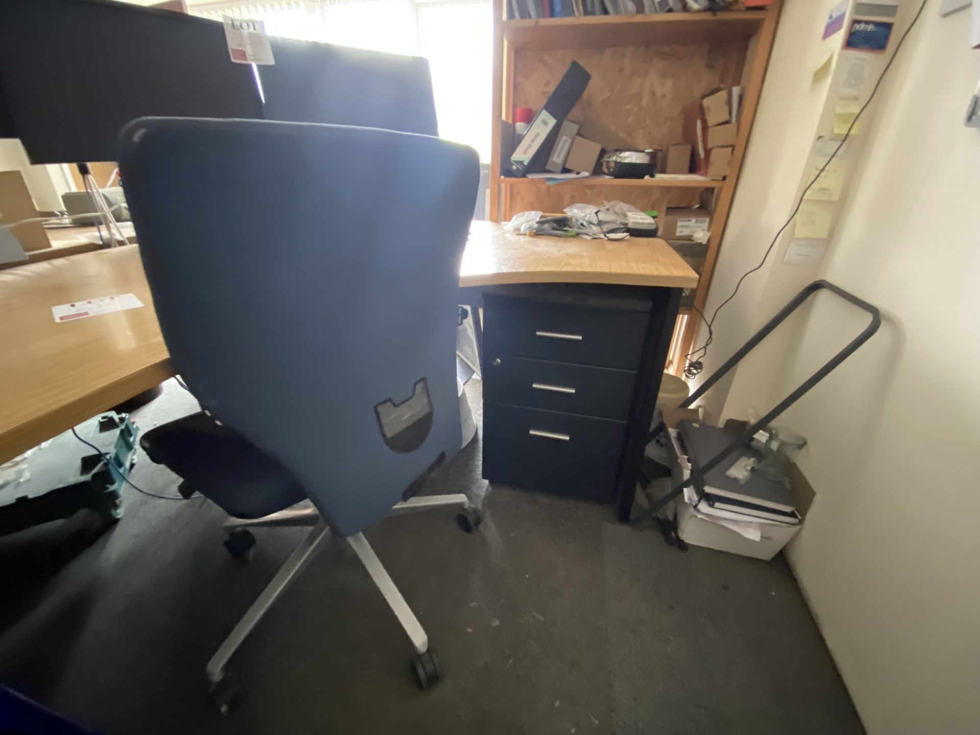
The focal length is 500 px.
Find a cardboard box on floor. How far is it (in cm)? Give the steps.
Pixel: (724, 534)
Opposite edges: (663, 422), (783, 546)
Size in the image = sqrt((783 - 663)^2 + (546 - 422)^2) = 173 px
Real size: about 47.3 cm
Distance from the camera = focal length * real size / size in the image = 500 * 47.3 / 173 = 136.7 cm
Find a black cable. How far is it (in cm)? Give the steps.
Pixel: (122, 472)
Opposite edges: (72, 432), (189, 499)
Size in the image = sqrt((189 - 72)^2 + (499 - 432)^2) = 135 px
Real size: about 39.9 cm
Distance from the camera = focal length * real size / size in the image = 500 * 39.9 / 135 = 147.8 cm
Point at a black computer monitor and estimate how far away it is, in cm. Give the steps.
Pixel: (349, 87)
Opposite edges: (259, 73), (433, 101)
Size in the image = sqrt((433 - 259)^2 + (101 - 73)^2) = 176 px
Real size: about 45.0 cm
Distance from the camera = focal length * real size / size in the image = 500 * 45.0 / 176 = 127.8 cm
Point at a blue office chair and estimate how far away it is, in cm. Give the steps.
Pixel: (305, 324)
Opposite edges: (280, 123), (422, 687)
Size in the image = sqrt((422 - 280)^2 + (687 - 123)^2) = 582 px
Real size: about 89.4 cm
Distance from the camera = focal length * real size / size in the image = 500 * 89.4 / 582 = 76.8 cm
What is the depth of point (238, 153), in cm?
60.9
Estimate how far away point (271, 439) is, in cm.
79.2
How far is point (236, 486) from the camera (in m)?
0.934
